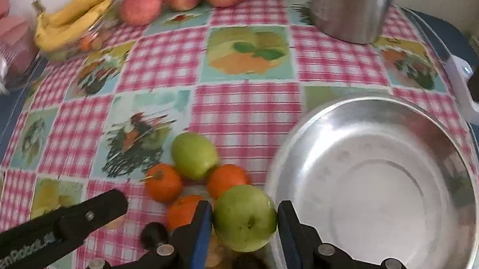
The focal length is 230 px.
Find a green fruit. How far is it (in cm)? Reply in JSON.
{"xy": [244, 216], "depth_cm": 11.2}
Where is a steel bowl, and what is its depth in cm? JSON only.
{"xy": [369, 171], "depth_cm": 20.5}
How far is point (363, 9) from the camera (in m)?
0.235
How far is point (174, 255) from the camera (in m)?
0.076
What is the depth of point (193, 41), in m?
0.307
